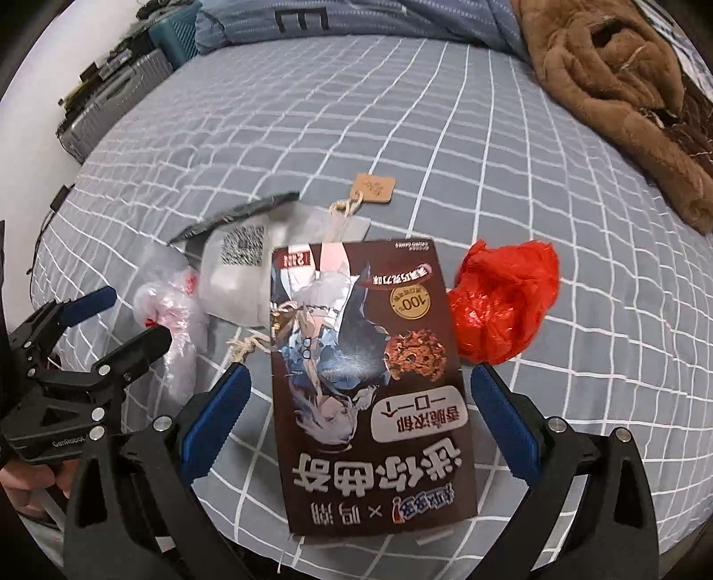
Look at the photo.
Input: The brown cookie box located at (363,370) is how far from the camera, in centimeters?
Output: 11.8
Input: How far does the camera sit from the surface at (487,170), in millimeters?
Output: 230
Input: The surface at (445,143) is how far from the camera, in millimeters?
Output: 249
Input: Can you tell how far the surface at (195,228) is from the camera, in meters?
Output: 0.189
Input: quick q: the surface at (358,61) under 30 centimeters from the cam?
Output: no
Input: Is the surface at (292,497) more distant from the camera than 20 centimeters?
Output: no
